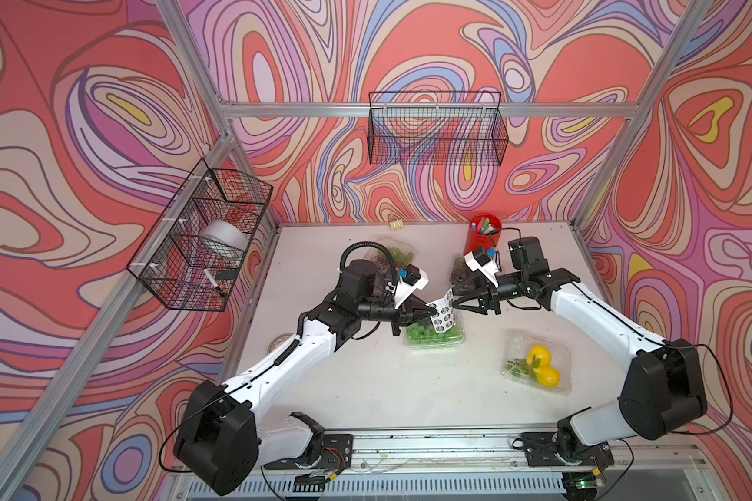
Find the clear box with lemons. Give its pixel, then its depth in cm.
(526, 360), 85.1 cm
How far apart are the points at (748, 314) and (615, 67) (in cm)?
66.4
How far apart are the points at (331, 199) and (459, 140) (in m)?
0.51
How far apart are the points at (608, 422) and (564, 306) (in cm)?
20.7
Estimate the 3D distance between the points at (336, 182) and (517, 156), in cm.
61.8
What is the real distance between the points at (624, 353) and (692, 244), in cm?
48.0
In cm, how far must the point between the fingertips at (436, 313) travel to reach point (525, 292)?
19.5
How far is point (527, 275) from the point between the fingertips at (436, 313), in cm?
21.1
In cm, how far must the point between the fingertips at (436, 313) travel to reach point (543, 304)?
22.4
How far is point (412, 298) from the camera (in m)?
0.69
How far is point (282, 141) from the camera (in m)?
1.00
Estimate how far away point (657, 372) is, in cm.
42.6
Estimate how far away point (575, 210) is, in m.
1.23
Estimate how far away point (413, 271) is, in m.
0.62
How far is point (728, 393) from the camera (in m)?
0.44
